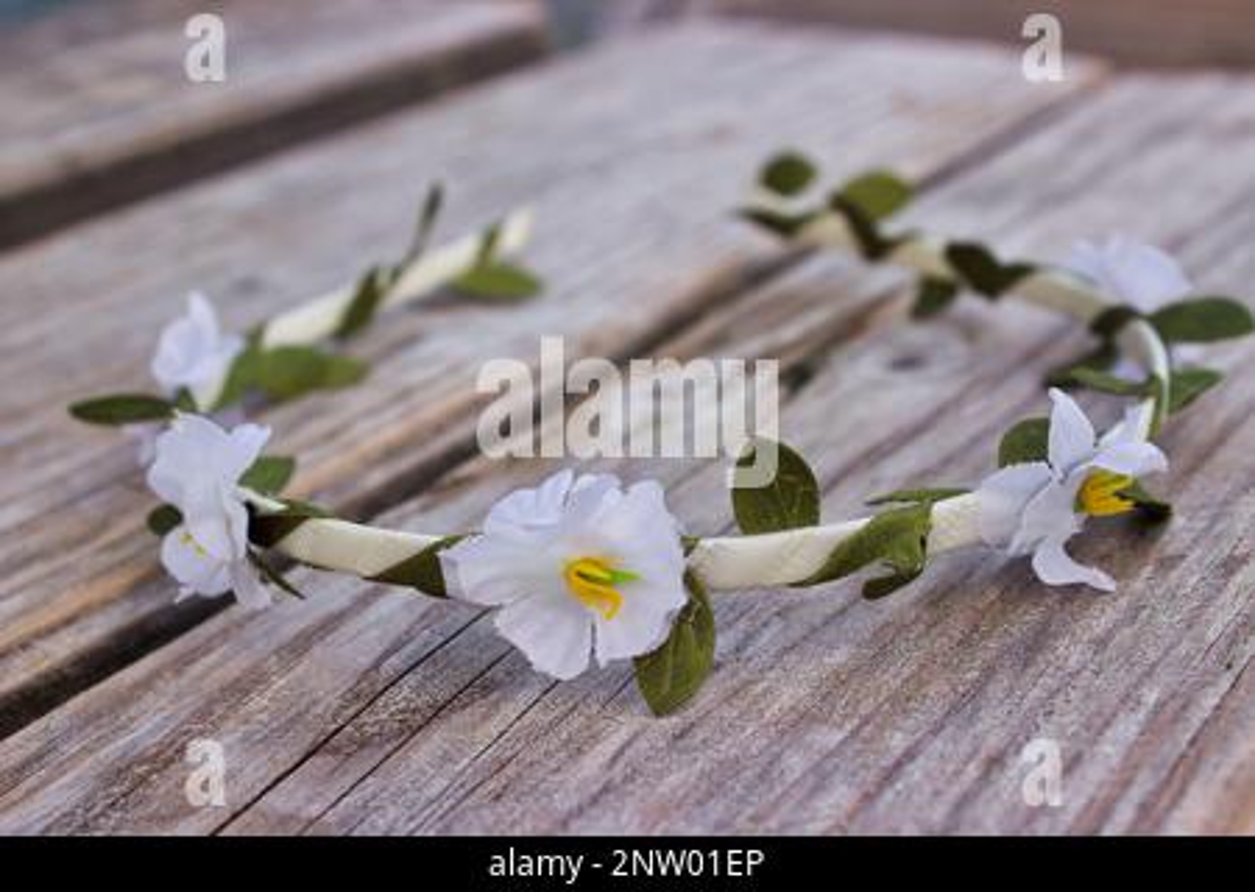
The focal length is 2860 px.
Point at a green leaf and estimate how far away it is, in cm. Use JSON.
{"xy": [679, 656], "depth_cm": 44.7}
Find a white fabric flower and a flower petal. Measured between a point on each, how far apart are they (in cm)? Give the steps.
White fabric flower: pixel (575, 570), depth ≈ 44.9 cm
Flower petal: pixel (500, 570), depth ≈ 45.1 cm
Gap in the image plane ≈ 1.2 cm
Depth gap = 45.1 - 44.9 = 0.2 cm
Total distance = √(gap in the image plane² + depth gap²) = √(1.2² + 0.2²) = 1.2 cm
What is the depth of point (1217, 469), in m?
0.518
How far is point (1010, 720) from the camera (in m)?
0.432
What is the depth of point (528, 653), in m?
0.448
